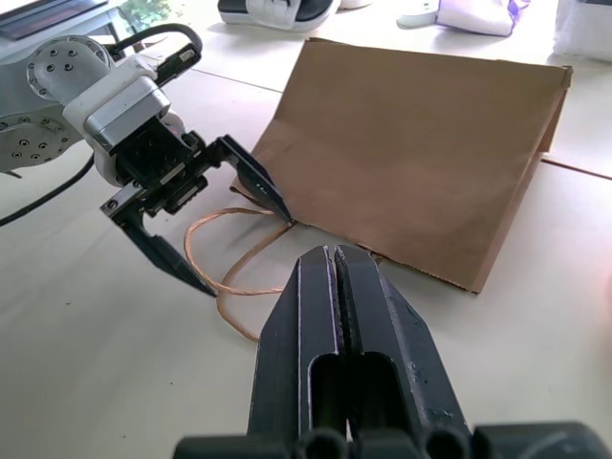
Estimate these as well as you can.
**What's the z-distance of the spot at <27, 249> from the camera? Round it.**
Roughly 13 in from the viewpoint.

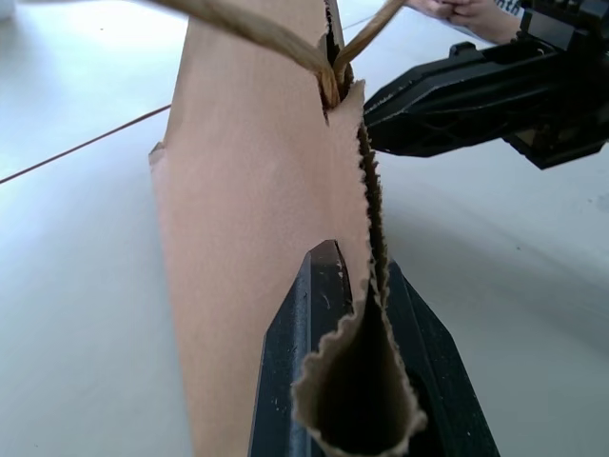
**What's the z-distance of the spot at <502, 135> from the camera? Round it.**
Roughly 6 in from the viewpoint.

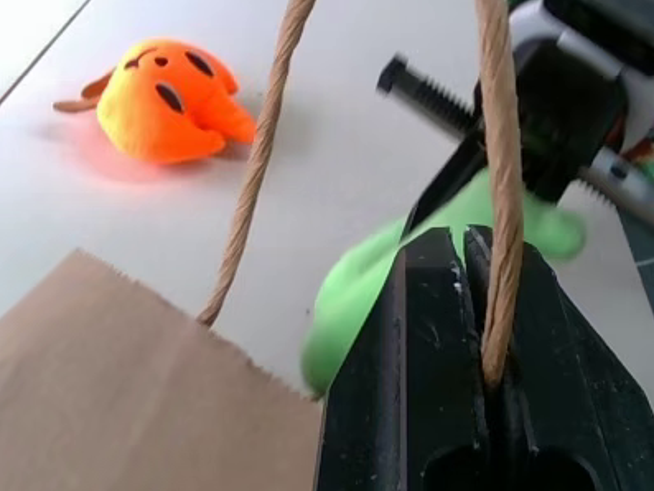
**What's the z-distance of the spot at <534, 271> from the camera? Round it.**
Roughly 3 in from the viewpoint.

